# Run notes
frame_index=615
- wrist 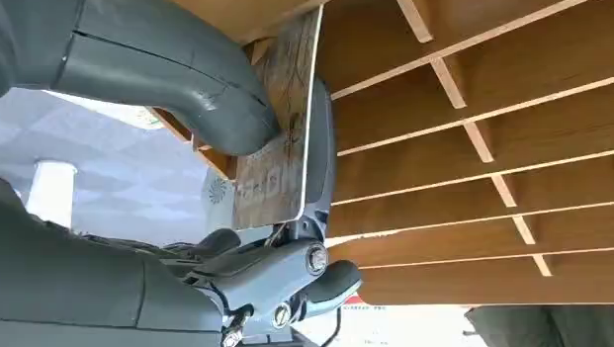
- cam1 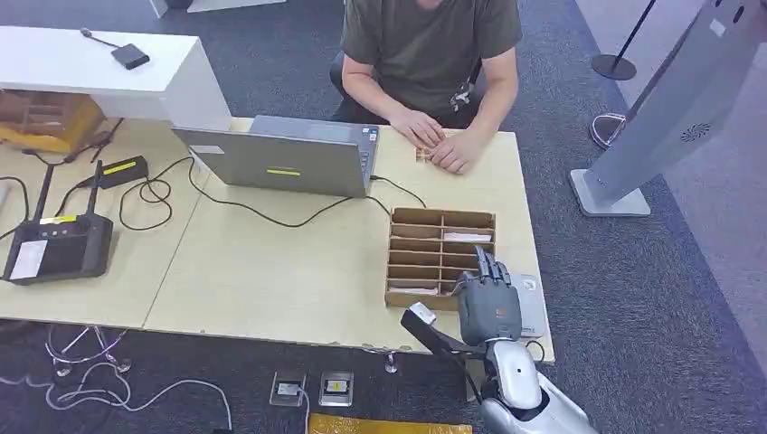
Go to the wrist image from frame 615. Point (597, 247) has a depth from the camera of 0.6 feet.
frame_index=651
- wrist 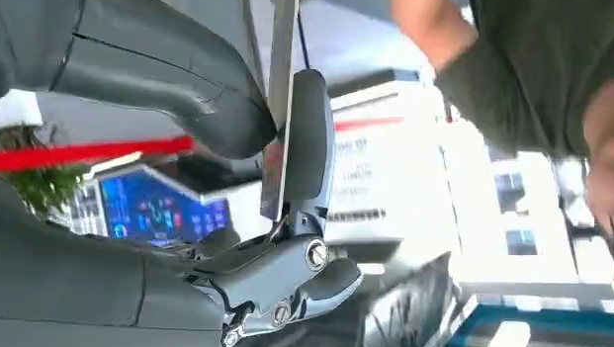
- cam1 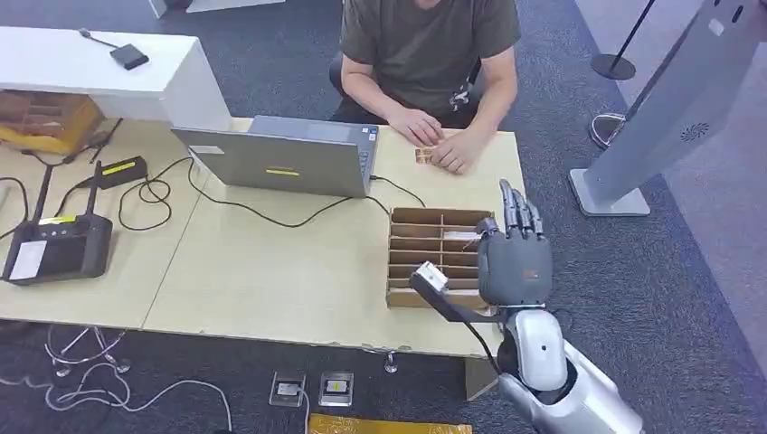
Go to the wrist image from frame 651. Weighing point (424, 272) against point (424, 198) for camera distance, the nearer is point (424, 272).
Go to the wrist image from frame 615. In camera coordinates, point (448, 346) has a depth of 14.9 feet.
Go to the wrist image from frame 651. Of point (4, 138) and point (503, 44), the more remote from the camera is point (4, 138).
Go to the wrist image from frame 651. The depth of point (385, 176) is 15.8 feet.
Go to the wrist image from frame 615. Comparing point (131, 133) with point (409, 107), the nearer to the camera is point (409, 107).
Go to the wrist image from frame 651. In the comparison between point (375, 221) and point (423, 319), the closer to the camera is point (423, 319).
